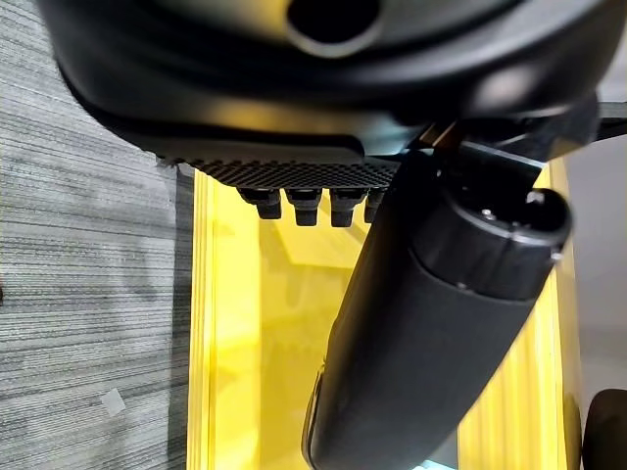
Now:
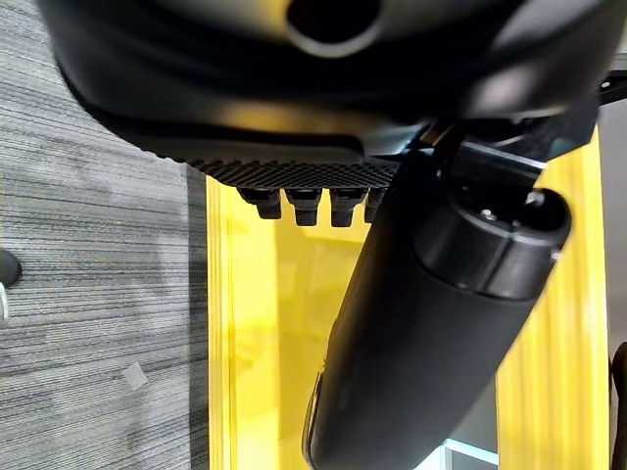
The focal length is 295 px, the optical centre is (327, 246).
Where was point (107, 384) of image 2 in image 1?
[83, 411]
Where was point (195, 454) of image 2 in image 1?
out of view
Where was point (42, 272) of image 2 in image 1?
[23, 297]
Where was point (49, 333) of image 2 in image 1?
[27, 359]
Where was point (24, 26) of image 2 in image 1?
[18, 56]
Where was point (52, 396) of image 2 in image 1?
[26, 423]
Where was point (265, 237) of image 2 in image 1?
[249, 264]
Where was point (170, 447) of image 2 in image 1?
out of view
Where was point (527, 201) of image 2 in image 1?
on the gripper
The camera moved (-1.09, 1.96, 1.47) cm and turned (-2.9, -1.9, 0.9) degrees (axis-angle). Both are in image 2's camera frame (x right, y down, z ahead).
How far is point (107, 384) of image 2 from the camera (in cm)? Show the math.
In image 1: (83, 411)
Lens distortion: small
With the camera's turn undone = (83, 411) rotated by (2.9, 1.9, -0.9) degrees = (107, 392)
Parallax in y = 392 - 384 = 8 px, too small to triangulate
Depth ≈ 45.8 cm
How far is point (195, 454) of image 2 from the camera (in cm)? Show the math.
In image 1: out of view, so can't triangulate
Depth ≈ 54.0 cm
